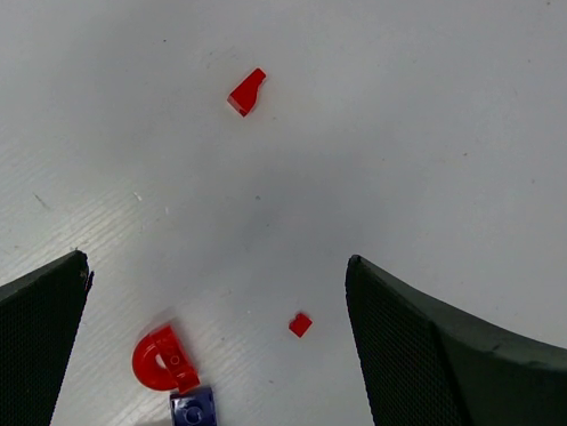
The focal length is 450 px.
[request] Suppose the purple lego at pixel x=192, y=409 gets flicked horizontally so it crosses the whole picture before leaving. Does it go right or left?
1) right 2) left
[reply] 1
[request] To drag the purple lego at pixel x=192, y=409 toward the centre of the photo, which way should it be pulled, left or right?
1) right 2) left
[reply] 1
